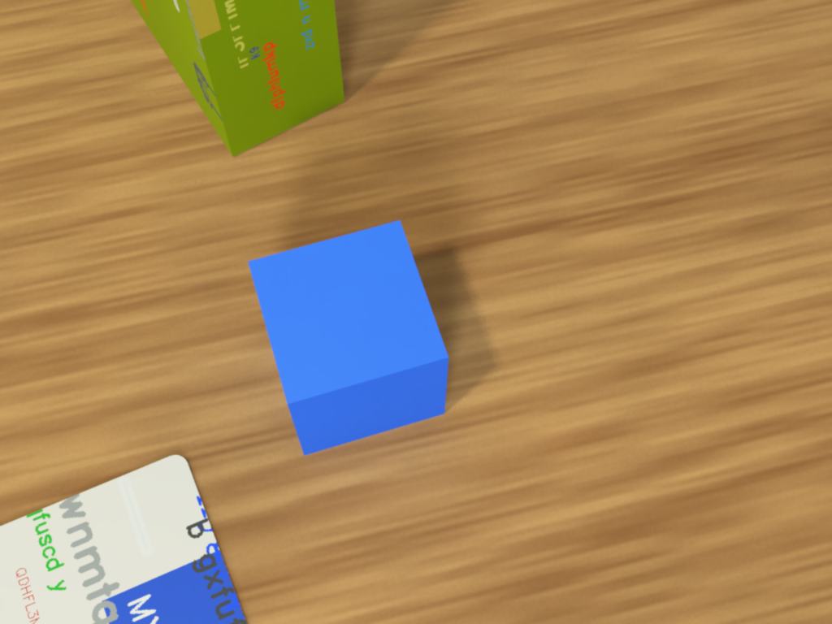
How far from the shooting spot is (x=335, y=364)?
0.216 metres

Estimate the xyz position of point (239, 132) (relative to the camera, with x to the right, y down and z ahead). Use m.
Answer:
(-0.047, -0.047, 0.272)

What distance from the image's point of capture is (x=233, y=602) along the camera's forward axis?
0.750 ft

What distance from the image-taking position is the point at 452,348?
25.6cm

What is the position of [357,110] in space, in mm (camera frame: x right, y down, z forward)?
(-16, -56, 287)

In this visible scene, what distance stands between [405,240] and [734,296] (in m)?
0.090

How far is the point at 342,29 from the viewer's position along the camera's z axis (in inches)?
11.78

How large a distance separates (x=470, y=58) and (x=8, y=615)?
0.187 metres

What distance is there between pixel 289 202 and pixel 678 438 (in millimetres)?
116

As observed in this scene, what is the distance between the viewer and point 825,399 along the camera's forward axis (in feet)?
0.821

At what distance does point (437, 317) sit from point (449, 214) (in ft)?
0.099

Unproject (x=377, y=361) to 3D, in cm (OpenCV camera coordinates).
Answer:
(-0.8, 1.0, 21.6)

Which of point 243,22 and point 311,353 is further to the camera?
point 243,22

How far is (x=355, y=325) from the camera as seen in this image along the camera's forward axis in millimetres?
220

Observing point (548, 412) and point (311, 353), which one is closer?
point (311, 353)

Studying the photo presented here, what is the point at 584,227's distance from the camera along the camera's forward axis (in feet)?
0.888

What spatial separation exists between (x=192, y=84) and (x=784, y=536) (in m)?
0.188

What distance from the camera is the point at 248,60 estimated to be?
0.251 meters

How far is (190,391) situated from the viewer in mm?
251

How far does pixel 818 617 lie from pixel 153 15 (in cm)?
22.3
